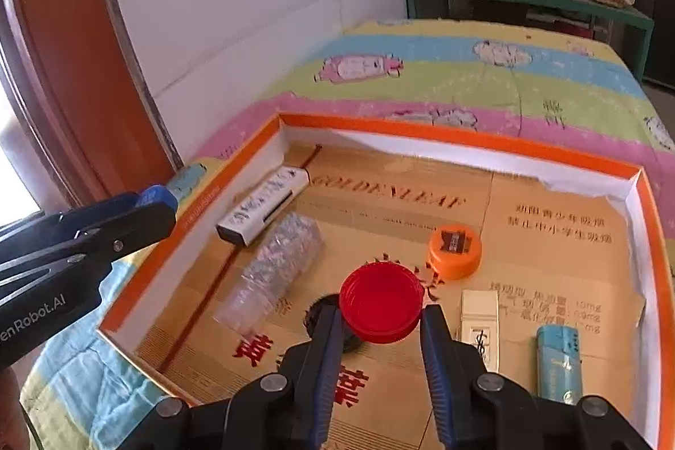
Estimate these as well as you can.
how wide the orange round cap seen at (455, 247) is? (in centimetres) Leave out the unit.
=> 2.9
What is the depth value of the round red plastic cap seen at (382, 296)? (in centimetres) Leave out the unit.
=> 12.7
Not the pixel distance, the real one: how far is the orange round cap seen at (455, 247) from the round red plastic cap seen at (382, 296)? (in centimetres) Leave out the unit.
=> 7.4
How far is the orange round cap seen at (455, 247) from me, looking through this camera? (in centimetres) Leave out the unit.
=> 18.8
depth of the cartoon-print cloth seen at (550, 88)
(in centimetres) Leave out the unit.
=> 35.8
